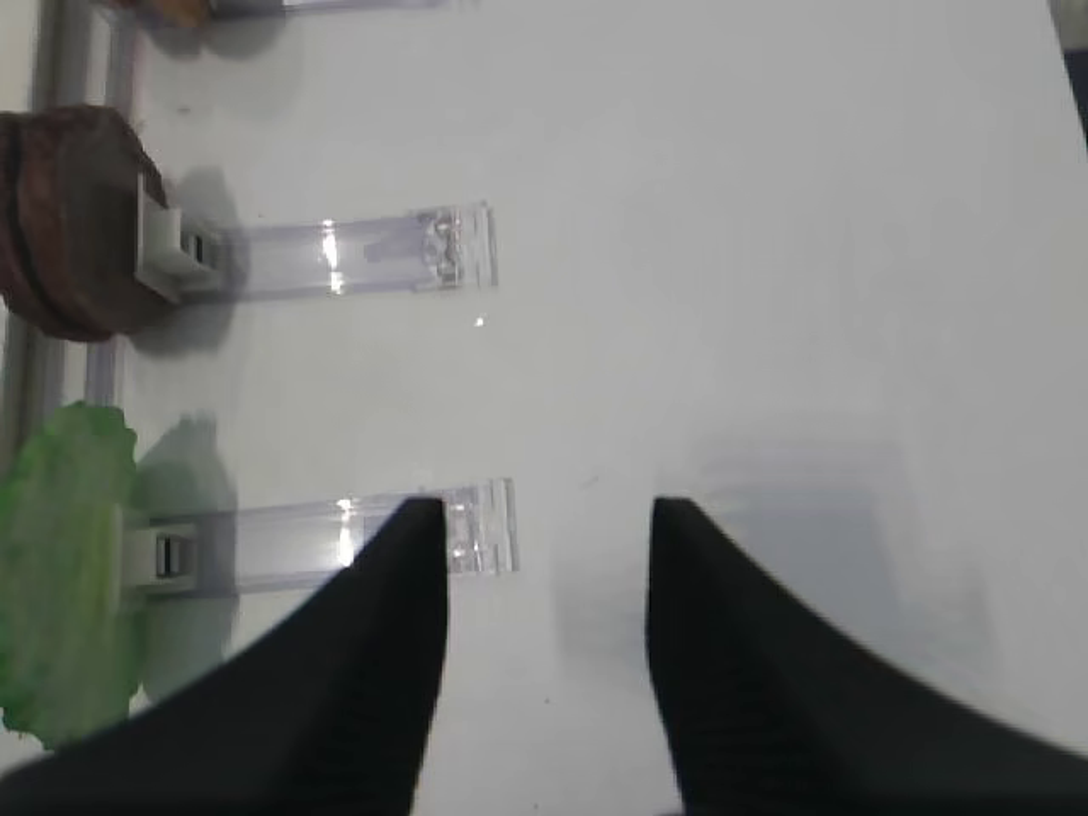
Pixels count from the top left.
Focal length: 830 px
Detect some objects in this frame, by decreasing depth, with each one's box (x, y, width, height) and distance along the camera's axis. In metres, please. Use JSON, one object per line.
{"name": "clear plastic strip", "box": [184, 202, 314, 101], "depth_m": 0.372}
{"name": "clear plastic strip", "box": [85, 7, 51, 399], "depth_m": 0.361}
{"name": "clear plastic strip", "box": [151, 479, 367, 118], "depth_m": 0.342}
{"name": "brown toy patty", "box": [0, 105, 172, 235], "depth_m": 0.288}
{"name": "green toy lettuce", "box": [0, 403, 143, 345], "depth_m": 0.272}

